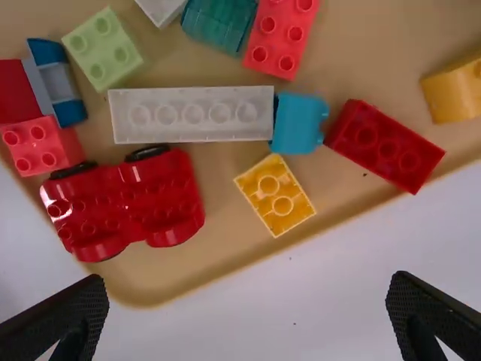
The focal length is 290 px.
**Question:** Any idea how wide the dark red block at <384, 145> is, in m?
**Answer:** Approximately 0.032 meters.

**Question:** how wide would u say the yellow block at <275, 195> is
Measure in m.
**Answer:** Approximately 0.032 meters.

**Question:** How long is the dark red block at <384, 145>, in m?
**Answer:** Approximately 0.068 meters.

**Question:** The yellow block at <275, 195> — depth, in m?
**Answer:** Approximately 0.186 meters.

